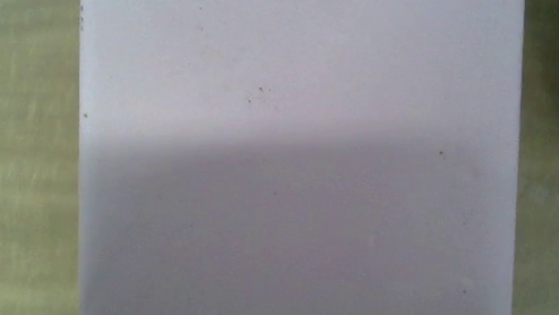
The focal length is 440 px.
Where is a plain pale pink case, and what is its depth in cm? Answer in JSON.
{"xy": [301, 83], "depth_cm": 6.6}
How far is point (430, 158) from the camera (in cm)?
6.5
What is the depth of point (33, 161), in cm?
11.0
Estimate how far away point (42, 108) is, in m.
0.110
